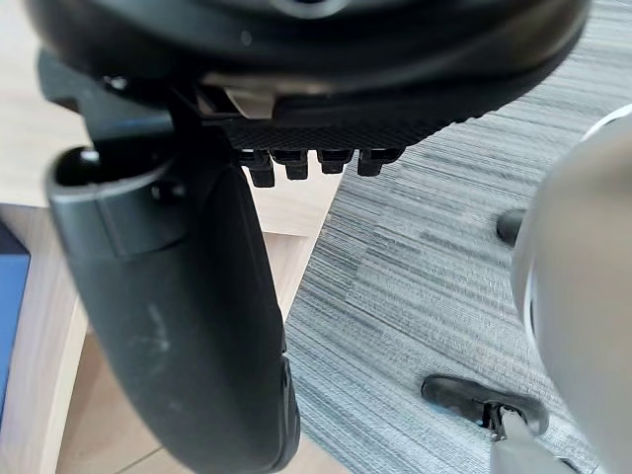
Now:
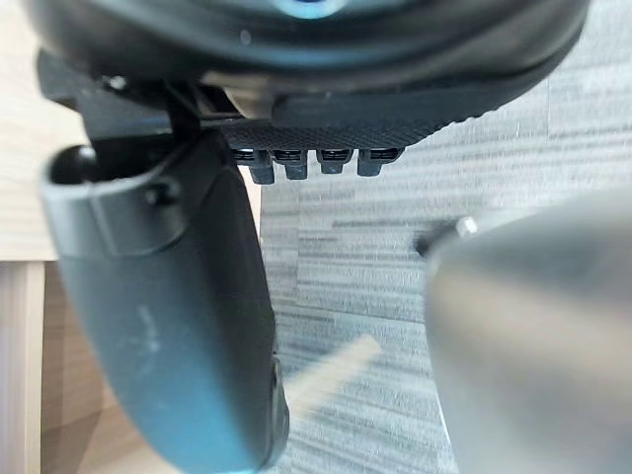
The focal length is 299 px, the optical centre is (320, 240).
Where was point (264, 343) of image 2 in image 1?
on the gripper
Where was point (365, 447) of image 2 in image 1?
[373, 462]
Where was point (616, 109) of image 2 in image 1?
out of view
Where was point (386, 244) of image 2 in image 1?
[477, 279]
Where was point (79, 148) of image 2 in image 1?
on the gripper
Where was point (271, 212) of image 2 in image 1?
[347, 190]
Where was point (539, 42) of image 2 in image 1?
on the gripper
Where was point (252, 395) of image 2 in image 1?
on the gripper
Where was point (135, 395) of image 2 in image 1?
on the gripper
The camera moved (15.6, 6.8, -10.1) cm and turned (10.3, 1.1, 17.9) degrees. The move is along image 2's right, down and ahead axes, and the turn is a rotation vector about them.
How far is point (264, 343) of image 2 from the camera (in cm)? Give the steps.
Match in image 1: it moves with the camera, so can't triangulate
Depth ≈ 7.2 cm
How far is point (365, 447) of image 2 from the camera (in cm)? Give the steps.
Match in image 1: (373, 462)
Lens distortion: small
Corrected for the turn = (373, 462) rotated by (-10.3, -1.1, -17.9) degrees = (461, 524)
Disparity in x = 461 - 365 = 96 px
Pixels from centre = 461 - 320 = 141 px
Depth = (focal length * move right - pixels from centre * move ahead) / disparity = (299 * 15.6 - 141 * (-10.1)) / 96 = (4664.4 - (-1424.1)) / 96 = 6088.5 / 96 = 63.4 cm
